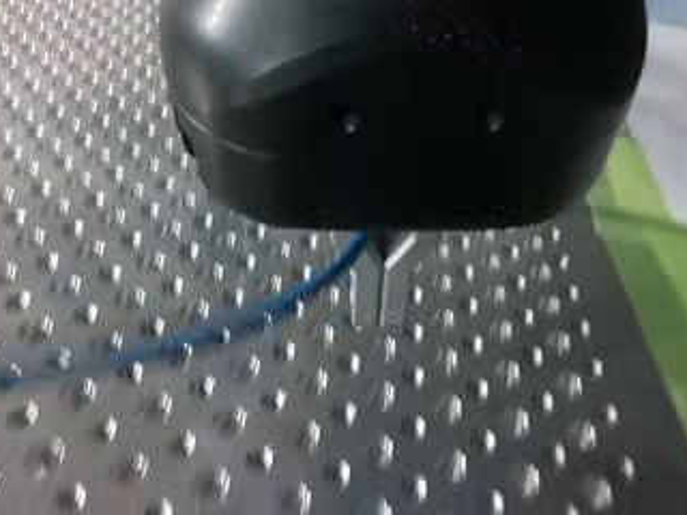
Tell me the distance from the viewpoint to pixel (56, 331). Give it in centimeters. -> 19 centimeters.
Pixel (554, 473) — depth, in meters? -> 0.18 meters.
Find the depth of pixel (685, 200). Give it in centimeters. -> 33 centimeters.
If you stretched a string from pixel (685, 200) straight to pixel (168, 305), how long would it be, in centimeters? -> 26 centimeters.
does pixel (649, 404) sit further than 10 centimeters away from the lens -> Yes.
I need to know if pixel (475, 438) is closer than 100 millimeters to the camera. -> No.
